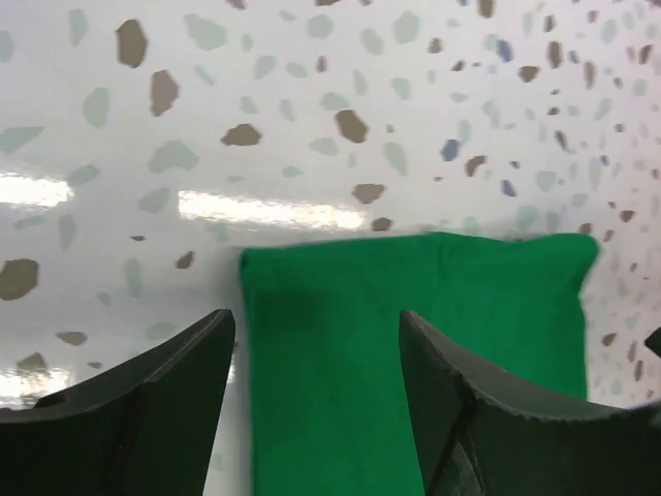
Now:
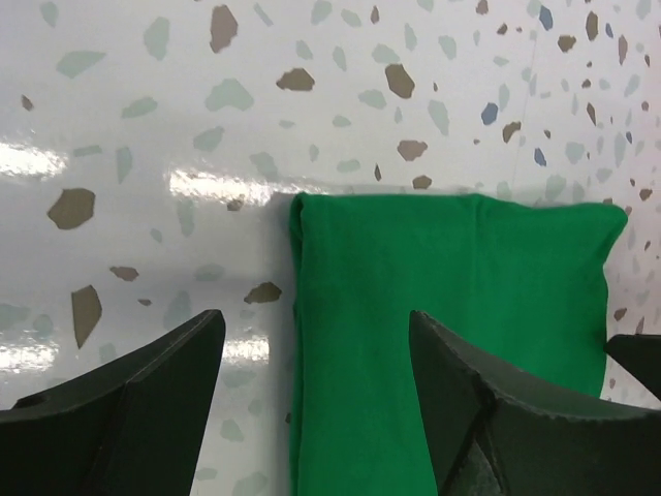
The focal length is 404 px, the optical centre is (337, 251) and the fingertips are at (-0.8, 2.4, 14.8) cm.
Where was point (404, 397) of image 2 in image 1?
[368, 443]
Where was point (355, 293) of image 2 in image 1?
[308, 344]
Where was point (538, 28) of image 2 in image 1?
[497, 61]
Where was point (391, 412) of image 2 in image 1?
[355, 459]
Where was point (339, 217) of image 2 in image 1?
[288, 270]
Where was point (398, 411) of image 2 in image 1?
[362, 458]
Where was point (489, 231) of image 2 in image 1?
[453, 271]
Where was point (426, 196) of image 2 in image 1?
[384, 239]
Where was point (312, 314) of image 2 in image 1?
[263, 367]
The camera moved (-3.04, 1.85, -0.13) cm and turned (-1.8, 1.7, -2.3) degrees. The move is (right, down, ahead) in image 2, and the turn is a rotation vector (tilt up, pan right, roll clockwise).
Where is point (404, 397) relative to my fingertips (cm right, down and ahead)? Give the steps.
Same point in image 1: (368, 443)
Lens distortion: small
Without the rotation = (368, 443) rotated by (1.8, -1.7, 2.3) degrees = (348, 428)
Parallax in x = 348 - 404 = -56 px
Pixels from centre = 348 - 337 = 11 px
Depth = (focal length × move right - pixels from centre × move ahead) / parallax = (404 × (-3.04) - 11 × (-0.13)) / (-56) = (-1228.16 - (-1.43)) / (-56) = -1226.73 / (-56) = 21.9 cm
Right of the camera = (x - centre x) × depth / focal length = (404 - 337) × 21.9 / 404 = 3.6 cm
Down from the camera = (y - centre y) × depth / focal length = (397 - 251) × 21.9 / 404 = 7.9 cm
From the fingertips = (right, down, depth) - fingertips = (3.6, 7.9, 21.9) - (-0.8, 2.4, 14.8) = (4.4, 5.5, 7.1) cm
Between the fingers? no
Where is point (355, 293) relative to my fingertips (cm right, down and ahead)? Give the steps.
Same point in image 1: (308, 344)
Lens distortion: small
Without the rotation = (308, 344) rotated by (1.8, -1.7, 2.3) degrees = (293, 329)
Parallax in x = 293 - 355 = -62 px
Pixels from centre = 293 - 337 = -44 px
Depth = (focal length × move right - pixels from centre × move ahead) / parallax = (404 × (-3.04) - (-44) × (-0.13)) / (-62) = (-1228.16 - 5.72) / (-62) = -1233.88 / (-62) = 19.9 cm
Right of the camera = (x - centre x) × depth / focal length = (355 - 337) × 19.9 / 404 = 0.9 cm
Down from the camera = (y - centre y) × depth / focal length = (293 - 251) × 19.9 / 404 = 2.1 cm
From the fingertips = (right, down, depth) - fingertips = (0.9, 2.1, 19.9) - (-0.8, 2.4, 14.8) = (1.7, -0.3, 5.1) cm
Between the fingers? no
